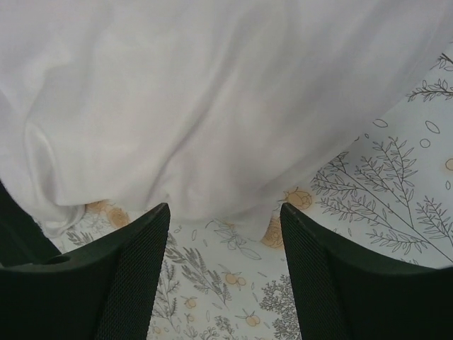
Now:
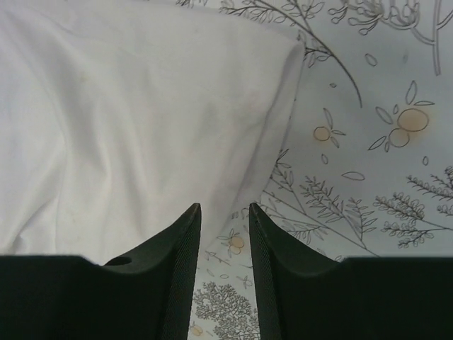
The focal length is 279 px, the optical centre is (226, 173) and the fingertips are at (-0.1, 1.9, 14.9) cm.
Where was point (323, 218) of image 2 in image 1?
[428, 234]
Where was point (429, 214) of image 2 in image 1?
out of view
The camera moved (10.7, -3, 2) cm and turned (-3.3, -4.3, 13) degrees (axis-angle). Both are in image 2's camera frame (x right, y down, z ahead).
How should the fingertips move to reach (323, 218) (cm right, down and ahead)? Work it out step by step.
Same point in image 1: (428, 234)
Lens distortion: small
Corrected for the turn = (428, 234) rotated by (3.3, 4.3, -13) degrees = (468, 169)
Shift in x = 468 - 323 = 145 px
Pixels from centre = 468 - 226 = 242 px
Depth = (focal length × move right - pixels from centre × move ahead) / shift = (279 × 10.7 - 242 × 2) / 145 = (2985.3 - 484) / 145 = 2501.3 / 145 = 17.3 cm
Right of the camera = (x - centre x) × depth / focal length = (323 - 226) × 17.3 / 279 = 6.0 cm
Down from the camera = (y - centre y) × depth / focal length = (218 - 173) × 17.3 / 279 = 2.8 cm
Offset = (right, down, depth) - fingertips = (6.0, 2.8, 17.3) - (-0.1, 1.9, 14.9) = (6.1, 0.9, 2.4) cm
Between the fingers? no
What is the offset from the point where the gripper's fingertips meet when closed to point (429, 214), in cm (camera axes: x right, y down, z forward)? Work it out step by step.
Same point in image 1: out of view, so can't triangulate
Estimated depth ≈ 14.5 cm
Right of the camera ≈ 10.7 cm
Down from the camera ≈ 2.2 cm
Offset = (right, down, depth) - fingertips = (10.7, 2.2, 14.5) - (-0.1, 1.9, 14.9) = (10.8, 0.3, -0.4) cm
Between the fingers? no
